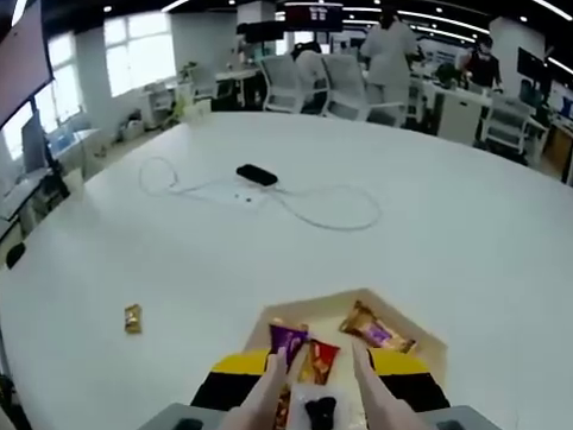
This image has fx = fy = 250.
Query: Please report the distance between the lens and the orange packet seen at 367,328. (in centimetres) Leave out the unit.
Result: 23.1
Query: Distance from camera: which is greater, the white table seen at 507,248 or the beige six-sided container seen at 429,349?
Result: white table
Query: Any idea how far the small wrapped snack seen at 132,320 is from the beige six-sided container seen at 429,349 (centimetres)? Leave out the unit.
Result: 36.4
